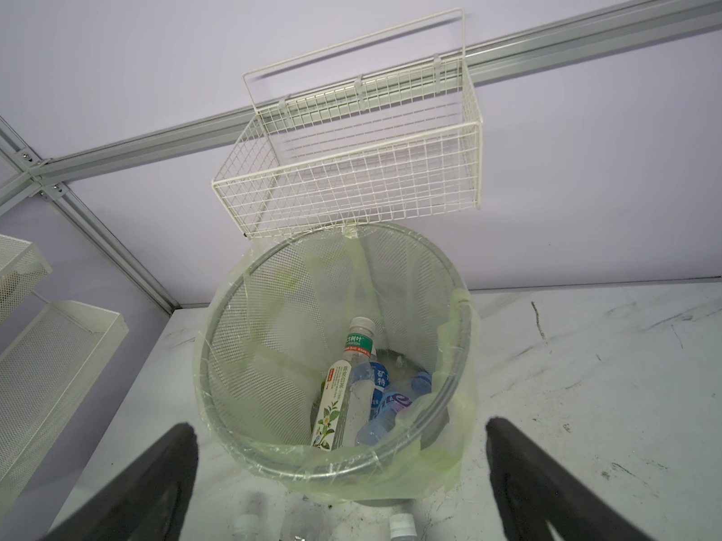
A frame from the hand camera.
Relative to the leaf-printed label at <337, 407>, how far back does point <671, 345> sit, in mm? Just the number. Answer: 99
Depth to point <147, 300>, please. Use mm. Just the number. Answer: 746
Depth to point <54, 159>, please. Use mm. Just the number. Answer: 507
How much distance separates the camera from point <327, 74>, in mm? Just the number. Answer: 374
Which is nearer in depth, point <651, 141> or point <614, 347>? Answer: point <651, 141>
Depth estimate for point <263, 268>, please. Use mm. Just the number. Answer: 374
